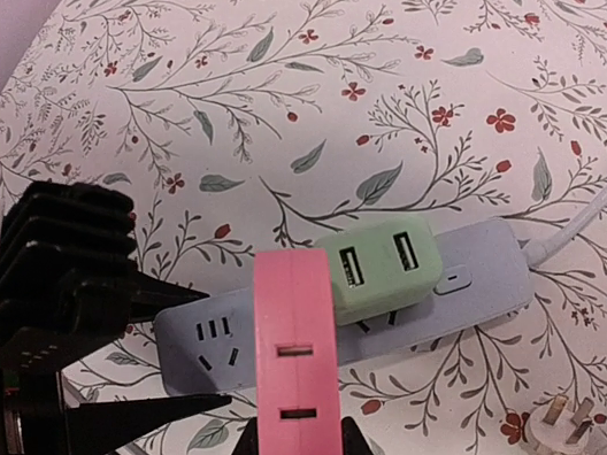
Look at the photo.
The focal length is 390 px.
Work out which of the spot at pixel x=198, y=263 and the spot at pixel x=501, y=369 is closer to the camera. -> spot at pixel x=501, y=369
When you look at this photo, can you tell me which of the two, the spot at pixel x=506, y=210 or the spot at pixel x=435, y=76, is positioned farther away from the camera that took it? -> spot at pixel x=435, y=76
the spot at pixel x=43, y=86 or the spot at pixel x=223, y=291 nearer to camera -> spot at pixel x=223, y=291
